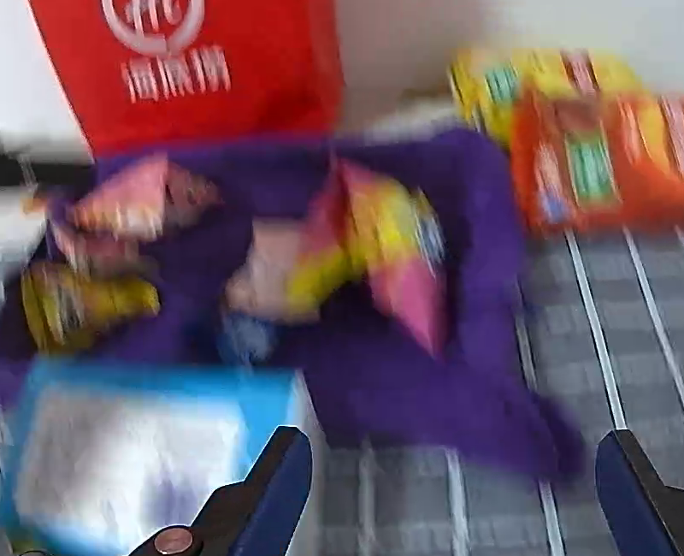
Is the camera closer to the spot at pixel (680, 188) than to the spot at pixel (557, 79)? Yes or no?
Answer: yes
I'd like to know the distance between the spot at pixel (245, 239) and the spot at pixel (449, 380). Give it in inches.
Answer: 7.1 inches
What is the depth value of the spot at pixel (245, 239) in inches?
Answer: 14.0 inches
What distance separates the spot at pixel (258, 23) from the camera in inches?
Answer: 13.2 inches
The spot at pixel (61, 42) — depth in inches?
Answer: 13.8 inches
